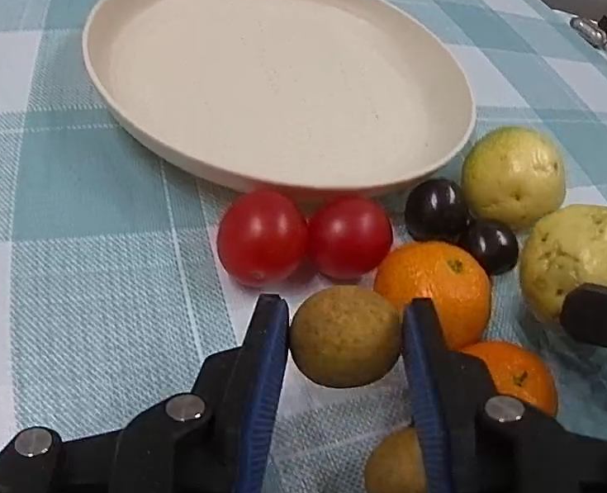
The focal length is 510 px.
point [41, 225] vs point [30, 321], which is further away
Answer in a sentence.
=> From the camera's viewpoint, the farther of point [41, 225] and point [30, 321] is point [41, 225].
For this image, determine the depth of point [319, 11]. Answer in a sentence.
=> Relative to the camera, point [319, 11] sits at a depth of 29.6 cm.
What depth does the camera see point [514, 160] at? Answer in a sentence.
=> The distance from the camera to point [514, 160] comes out to 18.9 cm.
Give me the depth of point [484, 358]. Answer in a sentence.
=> Measured from the camera, point [484, 358] is 14.2 cm away.
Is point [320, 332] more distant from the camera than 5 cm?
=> yes
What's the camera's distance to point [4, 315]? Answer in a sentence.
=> From the viewpoint of this photo, point [4, 315] is 14.6 cm away.
